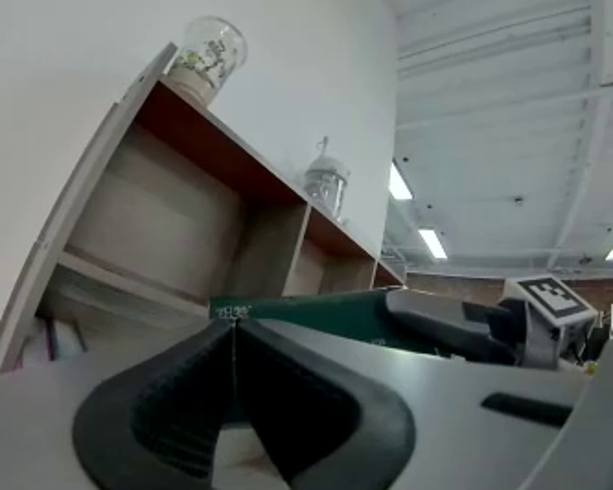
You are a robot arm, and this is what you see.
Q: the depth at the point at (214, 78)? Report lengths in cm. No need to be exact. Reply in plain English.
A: The point at (214, 78) sits 28 cm from the camera.
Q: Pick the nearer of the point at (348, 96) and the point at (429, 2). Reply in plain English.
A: Comparing how far the point at (348, 96) and the point at (429, 2) are from the camera, the nearer is the point at (348, 96).
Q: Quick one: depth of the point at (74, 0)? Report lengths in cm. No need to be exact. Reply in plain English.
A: The point at (74, 0) is at a depth of 21 cm.
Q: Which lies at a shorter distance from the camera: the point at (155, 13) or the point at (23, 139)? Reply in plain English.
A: Out of the point at (155, 13) and the point at (23, 139), closest to the camera is the point at (23, 139).
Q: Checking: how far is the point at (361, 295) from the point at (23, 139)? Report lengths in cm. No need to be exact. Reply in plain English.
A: Measured point to point, the point at (361, 295) and the point at (23, 139) are 41 cm apart.
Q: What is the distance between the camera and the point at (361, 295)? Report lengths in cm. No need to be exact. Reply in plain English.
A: The camera depth at the point at (361, 295) is 22 cm.
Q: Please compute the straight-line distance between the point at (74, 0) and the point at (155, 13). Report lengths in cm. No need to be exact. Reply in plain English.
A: Measured in 3D, the distance from the point at (74, 0) to the point at (155, 13) is 14 cm.
